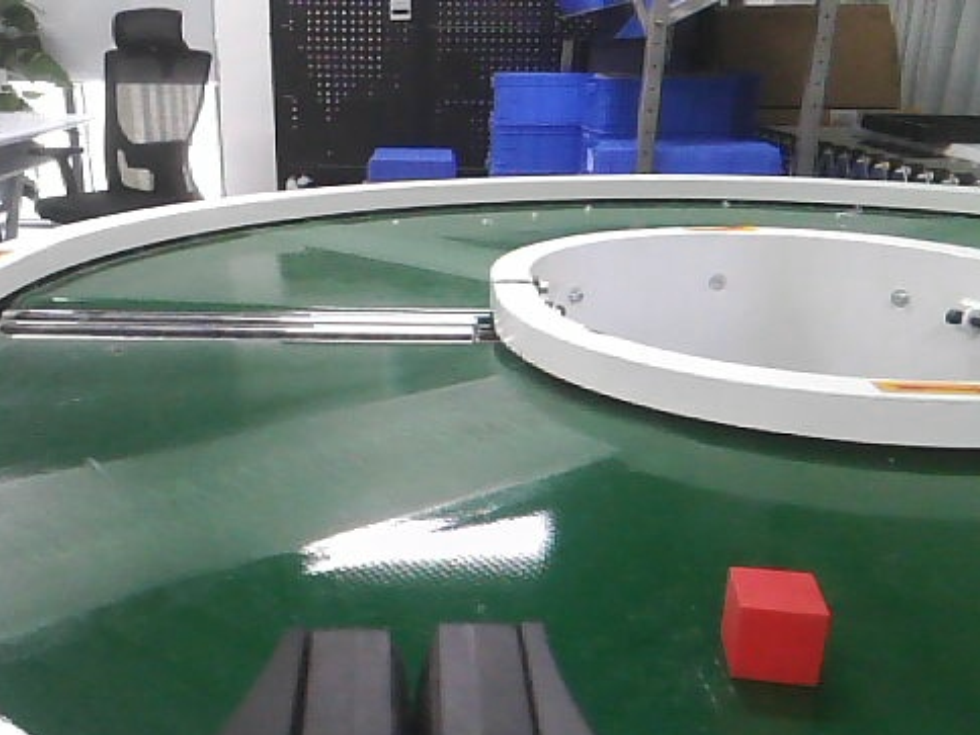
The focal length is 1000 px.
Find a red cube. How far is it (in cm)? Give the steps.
Pixel: (778, 622)
Edges: (770, 684), (782, 569)
Apparent size = √((782 - 770)² + (684 - 569)²) = 116 px
True size ≈ 4.9 cm
Depth = focal length · true size / apparent size = 1000 · 4.9 / 116 = 42.2 cm
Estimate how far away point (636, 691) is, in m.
0.409
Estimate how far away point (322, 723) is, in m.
0.096
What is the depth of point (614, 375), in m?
0.721
